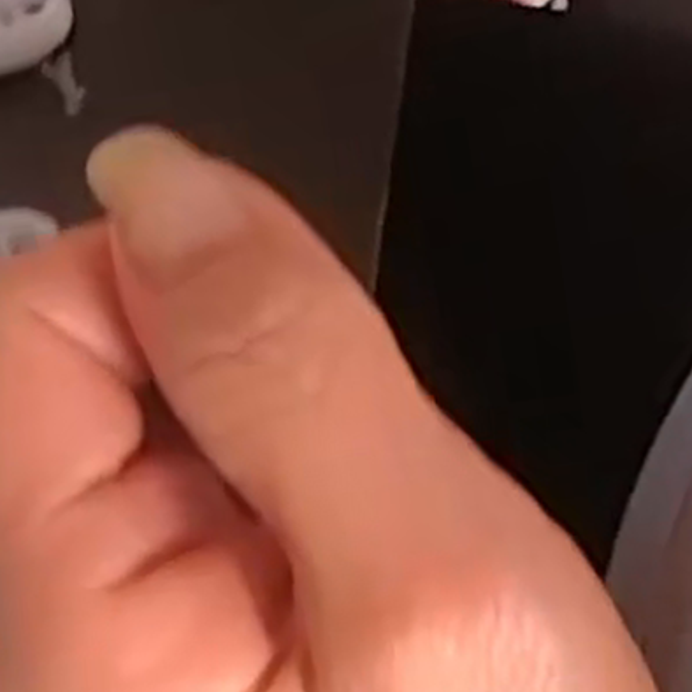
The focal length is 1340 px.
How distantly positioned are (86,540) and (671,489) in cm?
23.9

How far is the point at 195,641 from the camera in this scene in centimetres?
12.8

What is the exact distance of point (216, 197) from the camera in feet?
0.468

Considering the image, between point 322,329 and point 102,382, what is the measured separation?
27 millimetres

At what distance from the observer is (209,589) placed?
0.133 metres

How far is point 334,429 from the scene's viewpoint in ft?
0.414

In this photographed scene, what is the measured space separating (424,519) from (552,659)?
0.060 ft

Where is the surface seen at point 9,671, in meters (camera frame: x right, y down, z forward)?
(-0.034, 0.033, 0.130)

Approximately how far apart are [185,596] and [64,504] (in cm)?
1.5

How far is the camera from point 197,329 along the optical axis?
0.435ft

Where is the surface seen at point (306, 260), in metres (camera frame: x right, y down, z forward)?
(-0.004, -0.008, 0.138)

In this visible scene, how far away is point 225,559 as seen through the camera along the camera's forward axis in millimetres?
136

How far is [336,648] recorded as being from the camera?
124 mm

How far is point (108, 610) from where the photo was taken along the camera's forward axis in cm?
12.7

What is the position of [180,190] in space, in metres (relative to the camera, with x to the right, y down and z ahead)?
(-0.018, -0.016, 0.143)

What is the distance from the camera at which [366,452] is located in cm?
12.6
